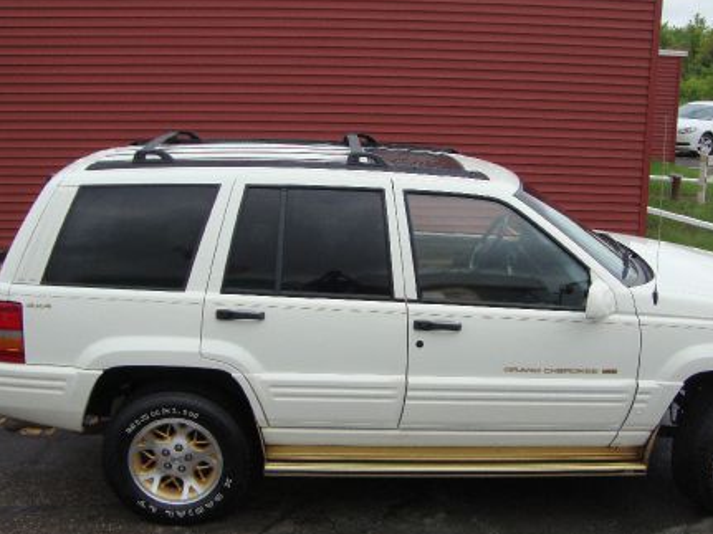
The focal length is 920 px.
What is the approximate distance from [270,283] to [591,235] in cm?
177

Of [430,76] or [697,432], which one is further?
[430,76]

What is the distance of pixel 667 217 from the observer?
13351mm

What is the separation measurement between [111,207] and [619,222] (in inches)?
314

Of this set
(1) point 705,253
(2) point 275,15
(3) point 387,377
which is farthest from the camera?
(2) point 275,15

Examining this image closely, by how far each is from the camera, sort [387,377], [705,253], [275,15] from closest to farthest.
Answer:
[387,377], [705,253], [275,15]

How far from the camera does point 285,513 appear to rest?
467cm

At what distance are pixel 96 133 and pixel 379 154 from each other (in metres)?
7.00

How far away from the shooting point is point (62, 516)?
4.64 meters

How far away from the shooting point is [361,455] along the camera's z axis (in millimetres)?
4438

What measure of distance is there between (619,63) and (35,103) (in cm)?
692

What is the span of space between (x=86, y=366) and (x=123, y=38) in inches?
294

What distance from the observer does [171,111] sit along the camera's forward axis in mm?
11154

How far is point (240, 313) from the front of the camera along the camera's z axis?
169 inches

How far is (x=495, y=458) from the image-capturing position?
441cm

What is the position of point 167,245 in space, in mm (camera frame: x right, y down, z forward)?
(-893, -101, 4421)

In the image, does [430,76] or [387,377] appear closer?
[387,377]

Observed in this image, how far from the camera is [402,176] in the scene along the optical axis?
447 cm

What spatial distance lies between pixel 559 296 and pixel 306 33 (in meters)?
7.33

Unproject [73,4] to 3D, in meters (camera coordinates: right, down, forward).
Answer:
(-3.27, -3.05, 10.95)

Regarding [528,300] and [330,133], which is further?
[330,133]

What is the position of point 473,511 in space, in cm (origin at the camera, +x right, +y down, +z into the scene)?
(61, 126, 467)

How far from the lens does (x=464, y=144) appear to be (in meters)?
11.0
